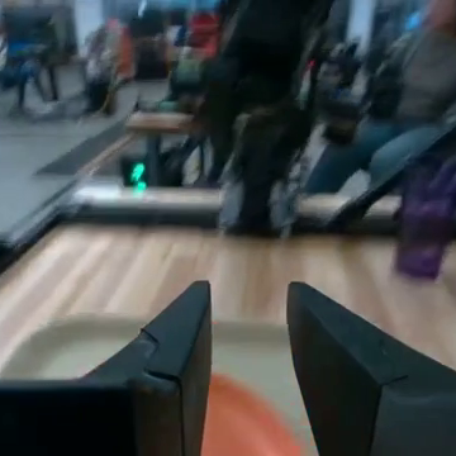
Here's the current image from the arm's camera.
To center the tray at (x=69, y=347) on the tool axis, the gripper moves 17.9 cm left and 21.8 cm down.
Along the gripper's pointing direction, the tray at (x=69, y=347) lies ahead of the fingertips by 28.2 cm.
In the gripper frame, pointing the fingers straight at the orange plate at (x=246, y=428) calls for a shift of 1.0 cm right and 22.1 cm down.
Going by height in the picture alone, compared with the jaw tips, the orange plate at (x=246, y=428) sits lower.
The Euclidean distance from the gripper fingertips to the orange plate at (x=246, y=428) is 28.1 cm.
